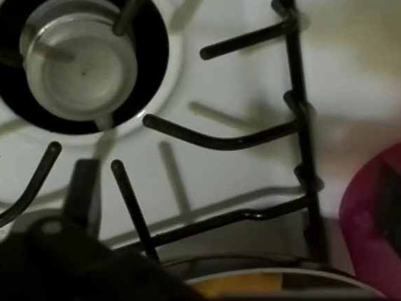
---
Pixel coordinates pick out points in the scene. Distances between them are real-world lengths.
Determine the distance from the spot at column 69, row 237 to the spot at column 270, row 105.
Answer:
23.1 centimeters
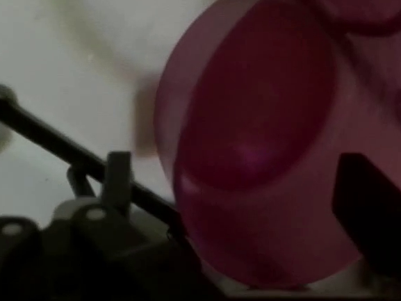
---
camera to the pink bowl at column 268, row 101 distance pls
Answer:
21.9 centimeters
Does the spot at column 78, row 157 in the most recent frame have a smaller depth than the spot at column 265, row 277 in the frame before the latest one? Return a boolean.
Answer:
true
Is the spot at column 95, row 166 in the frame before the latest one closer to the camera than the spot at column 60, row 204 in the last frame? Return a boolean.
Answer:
true
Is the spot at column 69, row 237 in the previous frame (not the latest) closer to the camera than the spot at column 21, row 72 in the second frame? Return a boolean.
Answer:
true
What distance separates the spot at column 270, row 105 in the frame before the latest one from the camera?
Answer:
32.5 centimeters
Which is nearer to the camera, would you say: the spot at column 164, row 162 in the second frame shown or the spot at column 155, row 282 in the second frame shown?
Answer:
the spot at column 155, row 282 in the second frame shown
